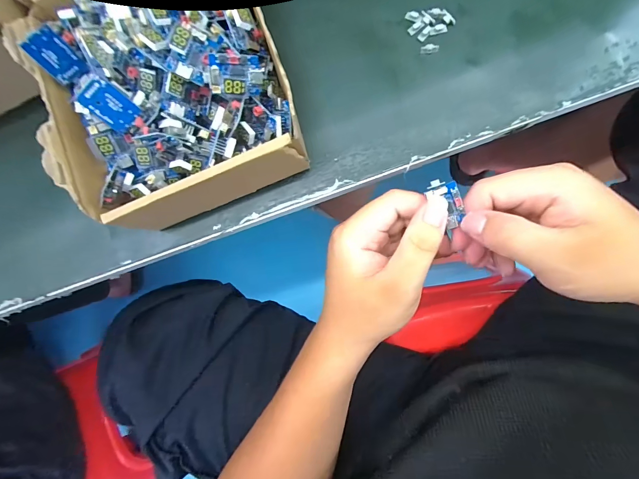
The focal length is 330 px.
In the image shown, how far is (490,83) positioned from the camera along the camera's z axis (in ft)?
0.731

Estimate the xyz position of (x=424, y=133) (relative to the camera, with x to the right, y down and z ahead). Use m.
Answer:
(0.075, -0.075, 0.230)

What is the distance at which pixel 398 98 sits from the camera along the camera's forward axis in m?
0.235

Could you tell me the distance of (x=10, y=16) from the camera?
0.214 m

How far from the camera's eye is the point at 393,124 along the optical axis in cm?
23.5

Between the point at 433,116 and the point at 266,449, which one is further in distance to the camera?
the point at 266,449

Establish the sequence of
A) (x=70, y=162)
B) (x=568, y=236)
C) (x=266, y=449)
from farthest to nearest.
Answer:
1. (x=266, y=449)
2. (x=70, y=162)
3. (x=568, y=236)

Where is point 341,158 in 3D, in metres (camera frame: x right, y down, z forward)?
(0.016, -0.059, 0.237)

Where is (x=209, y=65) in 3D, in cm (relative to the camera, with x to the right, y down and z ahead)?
(-6.4, -10.1, 18.8)

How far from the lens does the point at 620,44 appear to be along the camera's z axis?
212 mm

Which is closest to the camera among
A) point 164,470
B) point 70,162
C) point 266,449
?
point 70,162

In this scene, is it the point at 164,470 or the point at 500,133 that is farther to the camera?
the point at 164,470

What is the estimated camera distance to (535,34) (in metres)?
0.219

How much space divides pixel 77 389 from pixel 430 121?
2.394ft

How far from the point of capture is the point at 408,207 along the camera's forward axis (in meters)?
0.226

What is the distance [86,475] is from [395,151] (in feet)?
2.603

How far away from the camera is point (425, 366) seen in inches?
15.97

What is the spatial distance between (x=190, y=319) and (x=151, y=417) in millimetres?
107

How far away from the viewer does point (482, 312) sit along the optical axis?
1.694 ft

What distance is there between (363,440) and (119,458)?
22.78 inches

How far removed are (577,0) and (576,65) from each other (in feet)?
0.139

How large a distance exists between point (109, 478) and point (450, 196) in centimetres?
82.6

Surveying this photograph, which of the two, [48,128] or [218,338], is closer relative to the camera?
[48,128]
